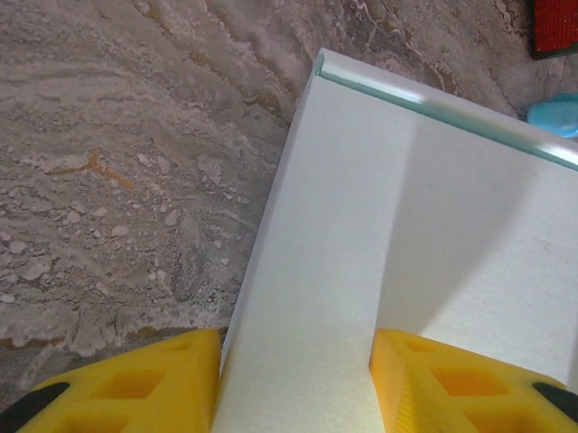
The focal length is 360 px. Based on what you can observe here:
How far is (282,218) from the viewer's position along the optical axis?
95mm

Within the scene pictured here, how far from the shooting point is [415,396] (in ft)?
0.210

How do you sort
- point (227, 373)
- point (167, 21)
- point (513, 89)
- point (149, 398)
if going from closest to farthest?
point (149, 398) < point (227, 373) < point (167, 21) < point (513, 89)

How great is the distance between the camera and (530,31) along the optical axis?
251 millimetres

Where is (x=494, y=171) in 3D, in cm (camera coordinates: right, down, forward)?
(6.1, -1.4, 10.7)

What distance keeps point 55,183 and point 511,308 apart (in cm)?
13.4

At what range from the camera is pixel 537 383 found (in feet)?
0.203

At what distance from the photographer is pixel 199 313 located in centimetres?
12.1

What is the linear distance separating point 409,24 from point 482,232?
0.402ft

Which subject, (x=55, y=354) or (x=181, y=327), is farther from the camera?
(x=181, y=327)

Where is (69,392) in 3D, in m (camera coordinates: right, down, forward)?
(-0.039, 0.031, 0.061)

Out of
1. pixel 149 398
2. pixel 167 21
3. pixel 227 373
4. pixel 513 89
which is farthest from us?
pixel 513 89

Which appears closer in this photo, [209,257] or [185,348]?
[185,348]

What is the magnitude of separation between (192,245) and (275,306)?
4.2 centimetres

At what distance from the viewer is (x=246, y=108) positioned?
0.126m

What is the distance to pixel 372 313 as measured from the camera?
0.312ft

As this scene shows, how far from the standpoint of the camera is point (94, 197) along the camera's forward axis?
3.96 inches

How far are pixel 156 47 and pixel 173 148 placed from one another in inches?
1.21

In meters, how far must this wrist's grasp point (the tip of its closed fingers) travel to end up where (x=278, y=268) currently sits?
0.022

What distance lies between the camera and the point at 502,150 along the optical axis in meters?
0.108

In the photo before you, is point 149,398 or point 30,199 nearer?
point 149,398

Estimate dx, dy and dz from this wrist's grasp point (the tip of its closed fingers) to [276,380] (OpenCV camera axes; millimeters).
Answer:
(-5, 6, -5)

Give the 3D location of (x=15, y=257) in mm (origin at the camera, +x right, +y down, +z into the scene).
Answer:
(-72, 11, 91)

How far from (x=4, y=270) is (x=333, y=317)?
0.086 m

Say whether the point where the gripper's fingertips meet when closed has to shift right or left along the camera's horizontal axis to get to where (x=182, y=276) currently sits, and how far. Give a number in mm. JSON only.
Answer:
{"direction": "left", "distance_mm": 38}

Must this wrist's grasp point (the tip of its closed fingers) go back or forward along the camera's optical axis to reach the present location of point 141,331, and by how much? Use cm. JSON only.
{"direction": "forward", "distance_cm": 1.7}
